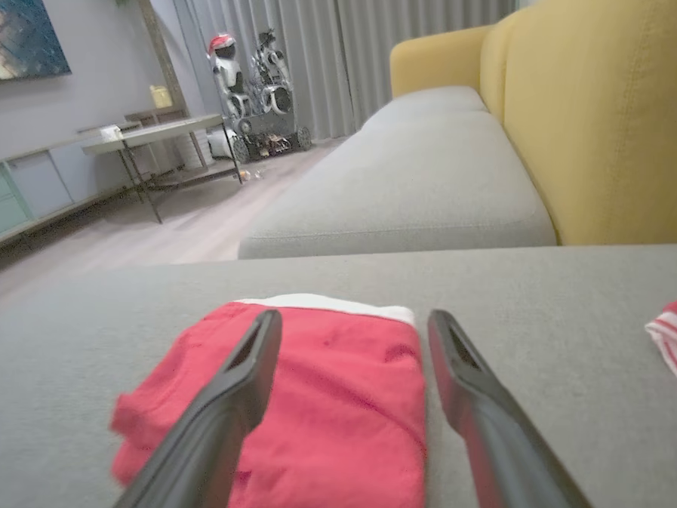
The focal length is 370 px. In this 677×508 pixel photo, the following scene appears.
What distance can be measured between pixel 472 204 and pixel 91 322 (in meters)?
0.549

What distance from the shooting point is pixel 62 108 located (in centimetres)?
255.3

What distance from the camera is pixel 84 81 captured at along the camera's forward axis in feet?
8.930

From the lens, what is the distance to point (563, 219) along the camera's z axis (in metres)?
0.581

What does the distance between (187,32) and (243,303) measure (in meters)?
4.324

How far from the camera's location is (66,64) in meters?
2.542

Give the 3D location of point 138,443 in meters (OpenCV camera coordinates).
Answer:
(-0.101, 0.095, 0.181)

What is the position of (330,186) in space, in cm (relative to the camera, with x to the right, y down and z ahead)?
(-1.6, -13.8, 79.0)

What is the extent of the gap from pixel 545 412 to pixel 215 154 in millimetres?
3897

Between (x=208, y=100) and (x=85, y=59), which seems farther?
(x=208, y=100)

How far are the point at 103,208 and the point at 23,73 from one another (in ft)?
2.920

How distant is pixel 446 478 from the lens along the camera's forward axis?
0.586 feet

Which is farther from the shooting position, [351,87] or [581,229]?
[351,87]

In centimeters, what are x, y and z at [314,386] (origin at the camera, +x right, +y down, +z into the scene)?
(-1.3, 7.3, 19.8)

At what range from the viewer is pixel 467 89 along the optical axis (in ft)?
7.543

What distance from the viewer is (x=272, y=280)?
421 millimetres

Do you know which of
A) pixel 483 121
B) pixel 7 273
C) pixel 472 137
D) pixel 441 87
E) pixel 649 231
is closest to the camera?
pixel 649 231

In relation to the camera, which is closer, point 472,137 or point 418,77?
point 472,137

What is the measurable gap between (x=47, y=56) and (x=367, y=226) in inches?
112.05

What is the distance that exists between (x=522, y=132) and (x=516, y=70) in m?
0.278

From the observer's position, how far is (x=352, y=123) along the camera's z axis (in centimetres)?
375.9

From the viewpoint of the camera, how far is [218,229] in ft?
6.161

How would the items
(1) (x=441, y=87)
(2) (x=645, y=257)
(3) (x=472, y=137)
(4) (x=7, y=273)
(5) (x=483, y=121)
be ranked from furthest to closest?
(1) (x=441, y=87) → (4) (x=7, y=273) → (5) (x=483, y=121) → (3) (x=472, y=137) → (2) (x=645, y=257)
